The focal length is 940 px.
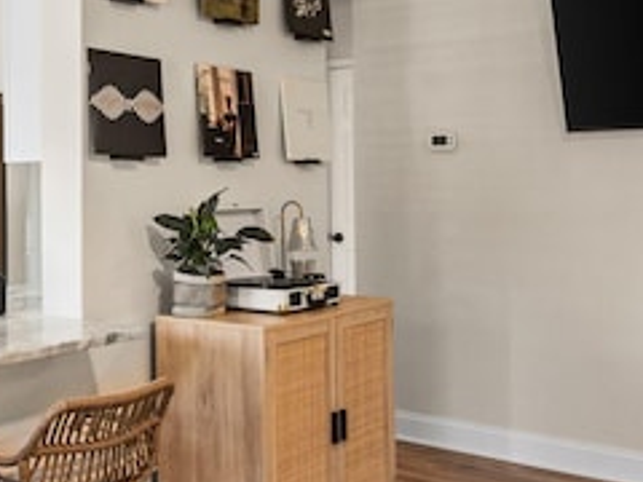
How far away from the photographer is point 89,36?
110 inches

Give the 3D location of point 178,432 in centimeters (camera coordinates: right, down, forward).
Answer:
(-46, 61, 299)

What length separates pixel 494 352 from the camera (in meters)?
4.83

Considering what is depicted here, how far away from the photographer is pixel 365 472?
3.37m

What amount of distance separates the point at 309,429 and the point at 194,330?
0.48 metres

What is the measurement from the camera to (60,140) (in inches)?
110

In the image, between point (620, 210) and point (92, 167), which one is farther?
point (620, 210)

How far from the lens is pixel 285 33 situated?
3.72m

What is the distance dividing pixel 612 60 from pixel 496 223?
3.01 feet

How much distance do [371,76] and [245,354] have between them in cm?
257

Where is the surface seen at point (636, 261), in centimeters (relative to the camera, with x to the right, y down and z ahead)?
(134, 8, 449)

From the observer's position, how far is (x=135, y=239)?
3.02 meters

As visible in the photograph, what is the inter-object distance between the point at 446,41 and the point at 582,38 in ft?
2.29

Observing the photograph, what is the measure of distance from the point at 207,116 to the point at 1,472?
1539mm

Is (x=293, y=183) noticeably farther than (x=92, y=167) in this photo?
Yes

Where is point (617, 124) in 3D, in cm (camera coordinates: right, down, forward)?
(125, -51, 439)

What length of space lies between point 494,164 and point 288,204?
1449 mm

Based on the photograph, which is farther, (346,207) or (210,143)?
(346,207)

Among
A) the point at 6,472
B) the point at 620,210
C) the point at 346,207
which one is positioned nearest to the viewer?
the point at 6,472

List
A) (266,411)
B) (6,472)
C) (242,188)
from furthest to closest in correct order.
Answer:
(242,188) → (266,411) → (6,472)

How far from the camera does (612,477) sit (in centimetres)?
456

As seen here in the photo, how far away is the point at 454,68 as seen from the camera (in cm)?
482

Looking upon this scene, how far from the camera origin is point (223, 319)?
2.97 meters
